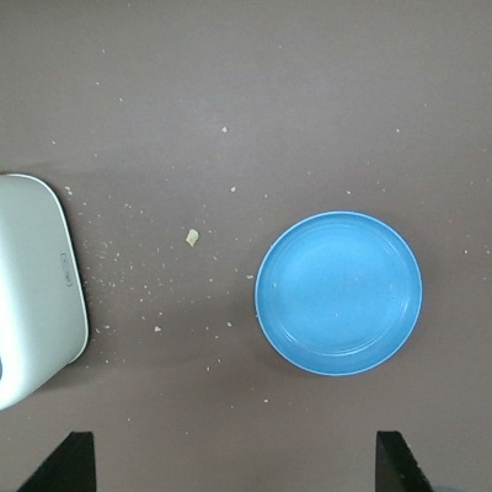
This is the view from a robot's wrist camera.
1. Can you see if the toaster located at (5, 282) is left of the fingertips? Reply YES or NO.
YES
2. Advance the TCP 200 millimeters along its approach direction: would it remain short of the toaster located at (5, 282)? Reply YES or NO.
YES
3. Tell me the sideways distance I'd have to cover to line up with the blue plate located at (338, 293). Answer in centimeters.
right 9.7 centimeters
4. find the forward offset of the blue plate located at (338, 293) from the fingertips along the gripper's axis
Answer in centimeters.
41.8 centimeters
